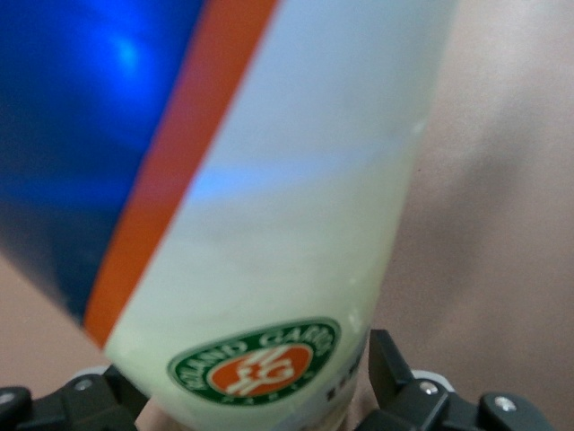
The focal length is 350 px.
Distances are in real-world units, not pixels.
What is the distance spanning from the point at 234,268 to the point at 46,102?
0.059 metres

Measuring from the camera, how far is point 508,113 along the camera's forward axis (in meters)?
0.313

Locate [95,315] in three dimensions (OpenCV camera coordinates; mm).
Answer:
(-52, 26, 92)

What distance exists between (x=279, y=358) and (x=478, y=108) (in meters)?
0.321

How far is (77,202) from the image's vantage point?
86 mm

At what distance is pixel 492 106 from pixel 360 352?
29.6cm

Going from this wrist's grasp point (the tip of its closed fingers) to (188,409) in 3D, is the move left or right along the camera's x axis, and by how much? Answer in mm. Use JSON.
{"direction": "left", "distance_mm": 19}

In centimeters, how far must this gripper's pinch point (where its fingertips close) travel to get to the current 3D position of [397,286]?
8.3

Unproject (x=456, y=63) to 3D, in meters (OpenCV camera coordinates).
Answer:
(0.185, -0.174, 0.385)

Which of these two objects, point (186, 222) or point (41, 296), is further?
point (41, 296)

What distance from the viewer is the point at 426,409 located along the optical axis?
0.313ft

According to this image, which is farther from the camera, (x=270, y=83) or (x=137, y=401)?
(x=137, y=401)

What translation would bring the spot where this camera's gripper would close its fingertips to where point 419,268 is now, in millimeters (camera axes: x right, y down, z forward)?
(87, -33, 42)

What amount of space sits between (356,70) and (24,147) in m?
0.089

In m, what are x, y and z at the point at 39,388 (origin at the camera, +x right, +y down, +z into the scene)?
(-0.123, 0.083, 0.170)

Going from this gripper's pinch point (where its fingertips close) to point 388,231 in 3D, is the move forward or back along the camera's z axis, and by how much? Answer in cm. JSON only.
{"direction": "forward", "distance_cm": 5.9}

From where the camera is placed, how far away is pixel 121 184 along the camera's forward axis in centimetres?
8.4

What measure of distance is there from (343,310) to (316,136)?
2.05 inches

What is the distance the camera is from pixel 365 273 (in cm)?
20.0

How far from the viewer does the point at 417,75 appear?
36.7 cm

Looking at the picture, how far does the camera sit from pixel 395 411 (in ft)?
0.300

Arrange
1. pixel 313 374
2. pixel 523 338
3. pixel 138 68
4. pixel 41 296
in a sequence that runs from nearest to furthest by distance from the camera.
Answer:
pixel 138 68 → pixel 313 374 → pixel 523 338 → pixel 41 296

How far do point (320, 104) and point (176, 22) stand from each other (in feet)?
0.130

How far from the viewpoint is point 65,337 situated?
0.615ft

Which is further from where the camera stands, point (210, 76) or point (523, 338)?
point (523, 338)

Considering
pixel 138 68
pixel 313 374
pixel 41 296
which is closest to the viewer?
pixel 138 68

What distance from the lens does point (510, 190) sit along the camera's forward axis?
9.69 inches
